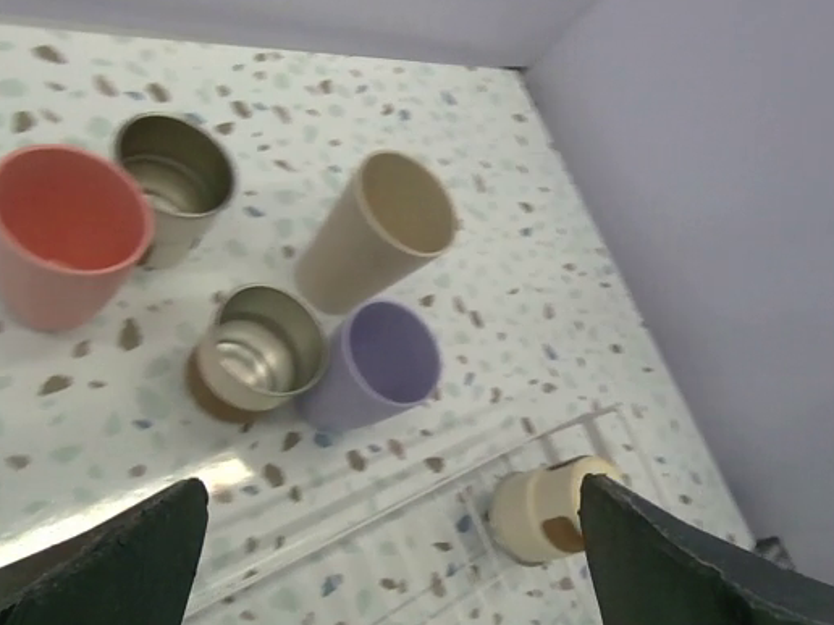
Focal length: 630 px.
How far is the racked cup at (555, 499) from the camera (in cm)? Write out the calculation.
Real size ≈ 6.3 cm
Endpoints: (548, 469), (568, 554)
Apparent size = sqrt((568 - 548)^2 + (554 - 469)^2) = 87 px
Depth = focal length * real size / apparent size = 630 * 6.3 / 87 = 45.6 cm
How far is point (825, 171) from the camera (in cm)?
68.6
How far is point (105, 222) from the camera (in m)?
0.376
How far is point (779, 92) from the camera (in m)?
0.698
